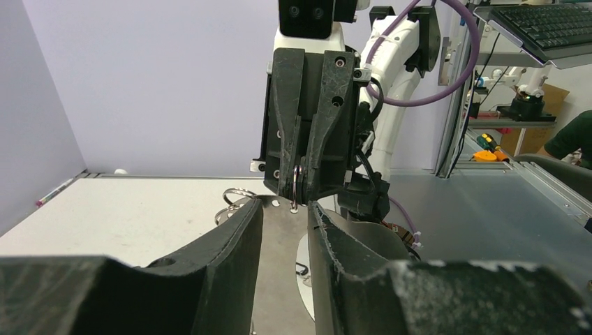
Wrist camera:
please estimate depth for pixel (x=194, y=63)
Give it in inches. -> 29.5 inches
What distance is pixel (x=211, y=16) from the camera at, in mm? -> 699 millimeters
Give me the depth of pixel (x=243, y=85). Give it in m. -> 0.769 meters
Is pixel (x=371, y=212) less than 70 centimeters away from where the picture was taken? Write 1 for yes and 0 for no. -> 1
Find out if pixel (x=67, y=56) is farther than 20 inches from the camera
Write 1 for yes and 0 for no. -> 1
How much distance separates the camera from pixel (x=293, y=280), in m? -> 0.512 meters
